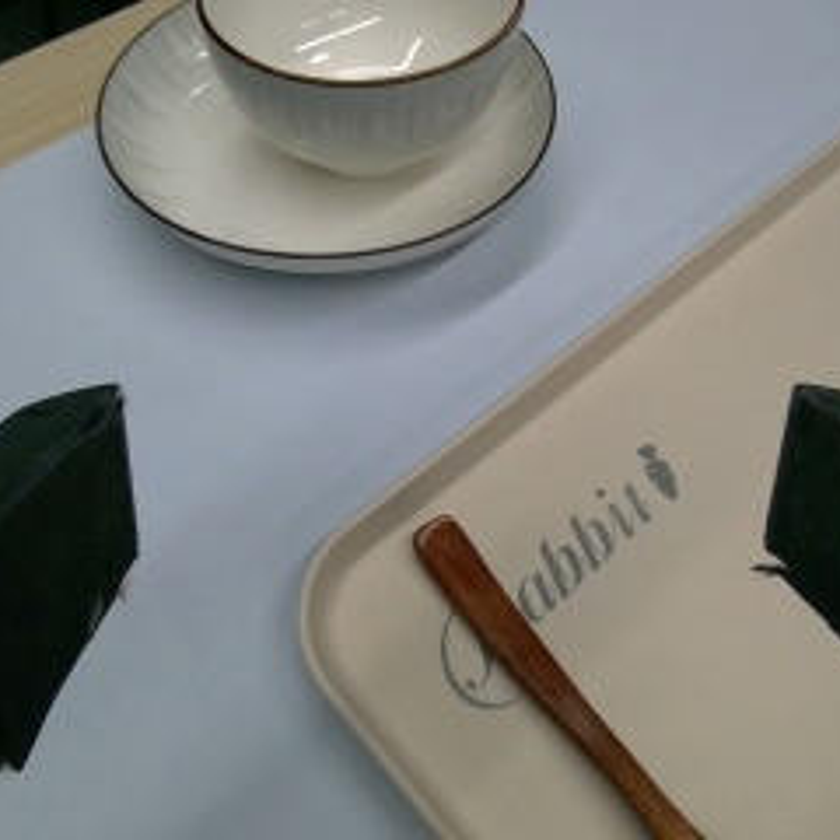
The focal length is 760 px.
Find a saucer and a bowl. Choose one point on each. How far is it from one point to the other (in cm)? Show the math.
Saucer: pixel (281, 218), depth ≈ 29.7 cm
Bowl: pixel (323, 50), depth ≈ 30.3 cm
Gap in the image plane ≈ 7.1 cm
Depth gap = 30.3 − 29.7 = 0.6 cm
Straight-line distance = √(gap in the image plane² + depth gap²) = √(7.1² + 0.6²) = 7.1 cm
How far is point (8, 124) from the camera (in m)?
0.37
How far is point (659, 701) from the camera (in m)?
0.21
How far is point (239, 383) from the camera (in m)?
0.27
